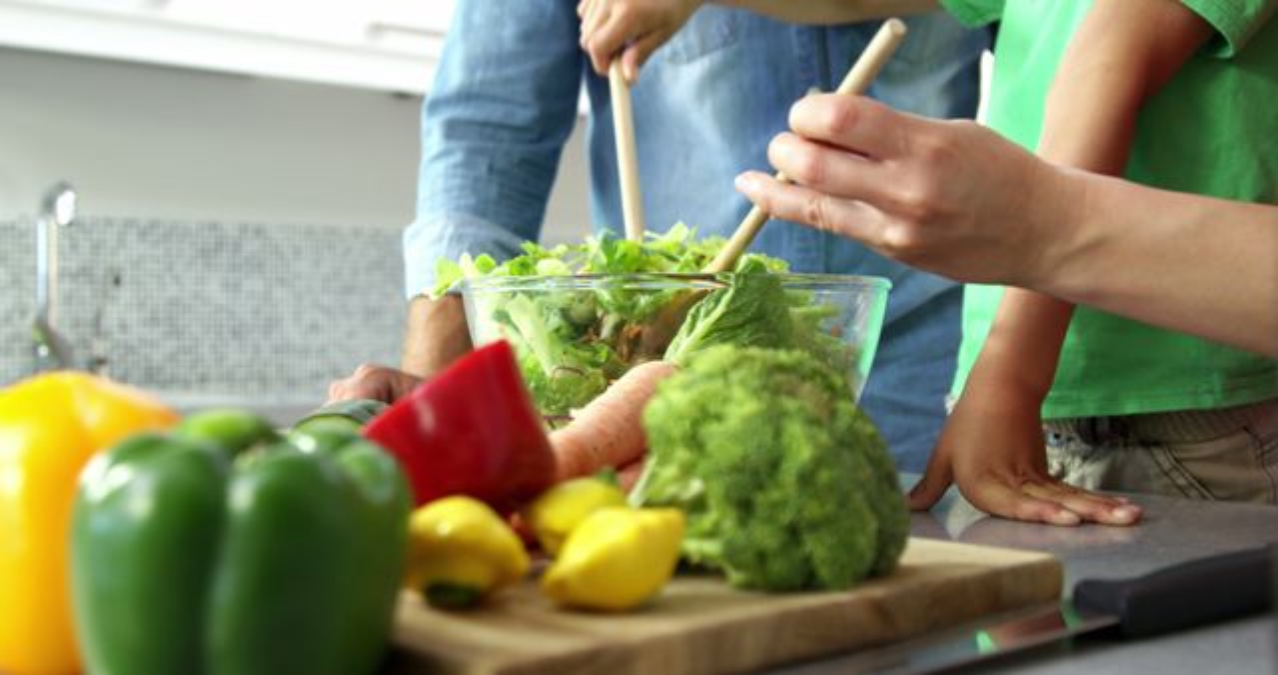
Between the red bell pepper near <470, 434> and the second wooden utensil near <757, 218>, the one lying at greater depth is the second wooden utensil.
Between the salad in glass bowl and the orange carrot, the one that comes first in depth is the orange carrot.
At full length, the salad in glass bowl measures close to 0.3 metres.
